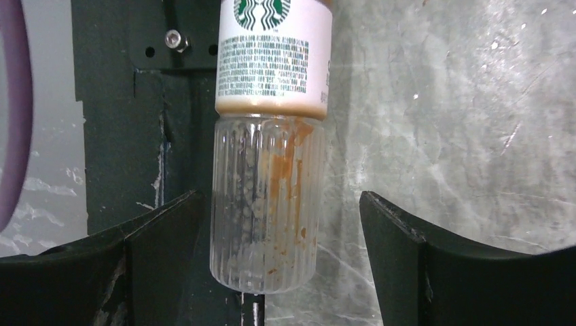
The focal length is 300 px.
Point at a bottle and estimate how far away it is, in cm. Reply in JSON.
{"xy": [274, 42], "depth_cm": 11.7}
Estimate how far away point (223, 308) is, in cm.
18.2
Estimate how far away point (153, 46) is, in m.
0.173
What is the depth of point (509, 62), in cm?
14.7
